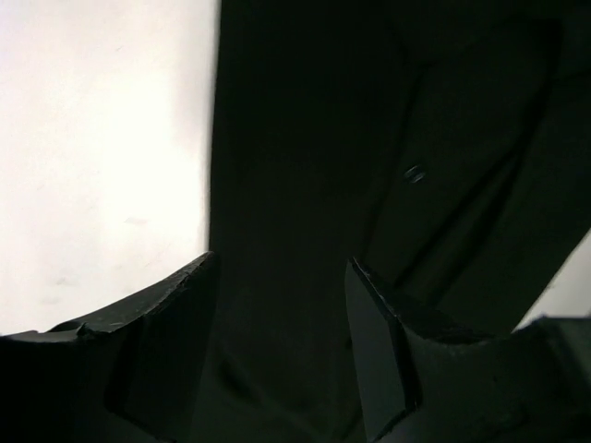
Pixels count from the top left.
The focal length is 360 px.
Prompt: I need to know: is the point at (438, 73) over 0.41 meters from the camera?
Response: No.

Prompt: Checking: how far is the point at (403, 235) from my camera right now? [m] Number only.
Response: 0.269

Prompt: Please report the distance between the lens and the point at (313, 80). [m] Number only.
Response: 0.224

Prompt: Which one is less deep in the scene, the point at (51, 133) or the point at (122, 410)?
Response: point at (122, 410)

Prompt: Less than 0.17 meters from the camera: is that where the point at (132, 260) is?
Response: No.

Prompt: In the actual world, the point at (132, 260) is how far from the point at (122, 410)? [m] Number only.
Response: 0.232

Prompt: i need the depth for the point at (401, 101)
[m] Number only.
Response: 0.228

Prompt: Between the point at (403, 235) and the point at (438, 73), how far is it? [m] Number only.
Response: 0.112

